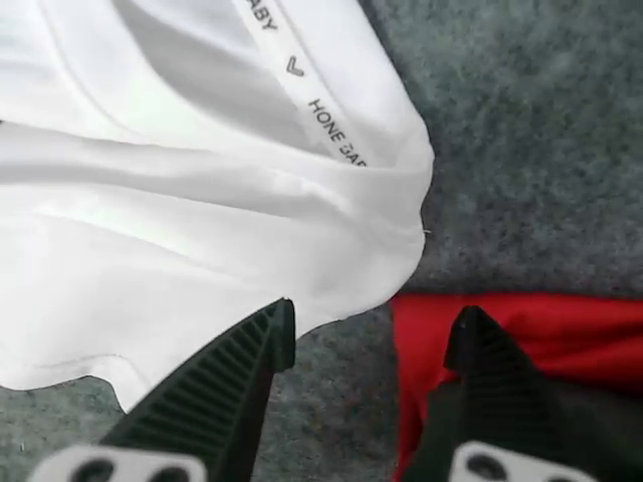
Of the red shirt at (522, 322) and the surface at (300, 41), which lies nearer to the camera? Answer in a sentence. The surface at (300, 41) is in front.
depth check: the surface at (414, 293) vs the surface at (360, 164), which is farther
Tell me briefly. The surface at (414, 293), by depth.
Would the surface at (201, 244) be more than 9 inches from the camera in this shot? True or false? false
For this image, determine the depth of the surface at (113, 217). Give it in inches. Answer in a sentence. Its depth is about 5.9 inches.
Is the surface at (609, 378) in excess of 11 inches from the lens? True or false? false
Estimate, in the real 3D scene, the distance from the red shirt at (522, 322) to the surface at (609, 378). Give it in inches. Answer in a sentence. I get 1.4 inches.
